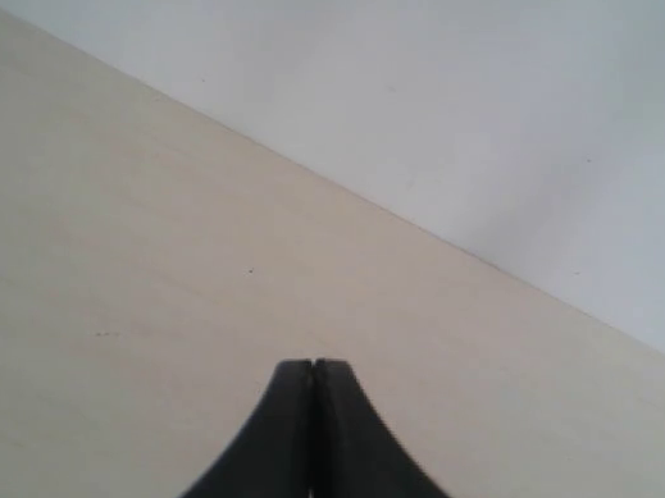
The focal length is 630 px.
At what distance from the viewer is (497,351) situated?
61.1 centimetres

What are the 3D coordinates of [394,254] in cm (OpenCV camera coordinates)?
(6.3, 0.5, 65.2)

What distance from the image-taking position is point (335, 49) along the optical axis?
0.631 meters

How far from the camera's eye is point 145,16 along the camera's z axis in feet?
2.005

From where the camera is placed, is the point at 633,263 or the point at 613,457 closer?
the point at 613,457

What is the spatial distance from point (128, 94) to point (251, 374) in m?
0.342

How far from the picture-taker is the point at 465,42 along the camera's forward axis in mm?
629

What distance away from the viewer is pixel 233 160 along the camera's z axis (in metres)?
0.620

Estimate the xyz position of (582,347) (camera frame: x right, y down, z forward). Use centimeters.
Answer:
(28.1, 11.1, 72.8)

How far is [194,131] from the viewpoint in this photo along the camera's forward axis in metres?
0.623

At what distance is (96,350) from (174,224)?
0.151 meters

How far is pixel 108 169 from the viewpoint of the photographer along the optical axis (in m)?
0.492

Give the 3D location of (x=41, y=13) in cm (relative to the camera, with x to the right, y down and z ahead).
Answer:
(-28.4, -23.0, 60.8)

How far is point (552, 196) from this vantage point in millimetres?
725

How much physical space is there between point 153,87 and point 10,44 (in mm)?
136

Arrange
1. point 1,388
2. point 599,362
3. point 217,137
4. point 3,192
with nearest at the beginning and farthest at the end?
point 1,388 → point 3,192 → point 217,137 → point 599,362

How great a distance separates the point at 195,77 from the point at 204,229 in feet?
0.724

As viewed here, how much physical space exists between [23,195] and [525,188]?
0.522 m

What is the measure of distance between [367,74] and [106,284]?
0.367 m

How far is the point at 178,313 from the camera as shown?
16.20 inches

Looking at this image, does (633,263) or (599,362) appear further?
(633,263)

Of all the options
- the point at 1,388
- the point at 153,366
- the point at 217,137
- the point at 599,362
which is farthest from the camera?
the point at 599,362
